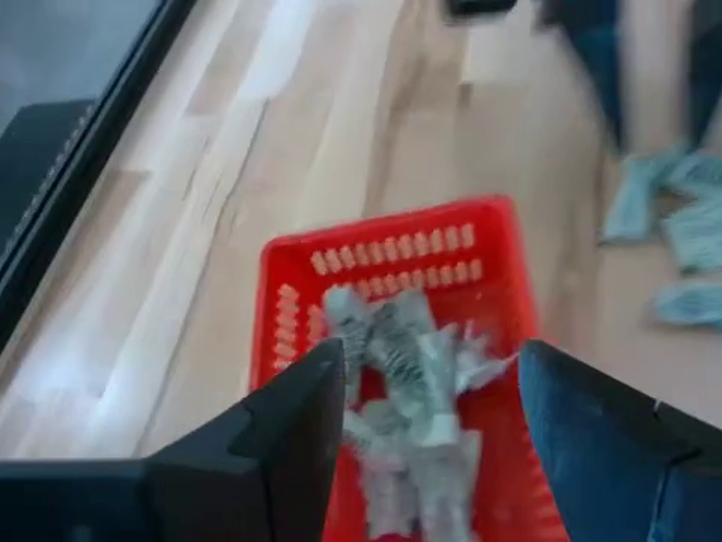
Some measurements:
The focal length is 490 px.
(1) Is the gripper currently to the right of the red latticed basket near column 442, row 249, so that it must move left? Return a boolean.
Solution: false
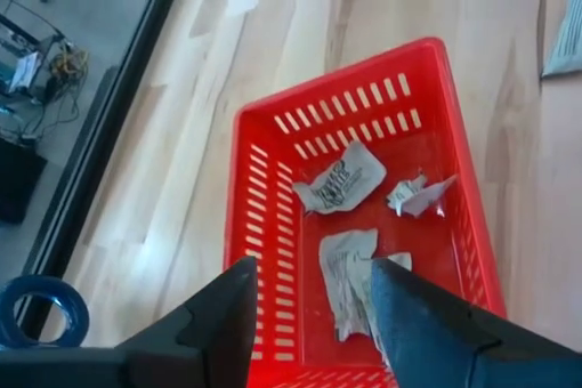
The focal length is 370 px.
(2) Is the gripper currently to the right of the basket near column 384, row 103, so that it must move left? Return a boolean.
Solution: false
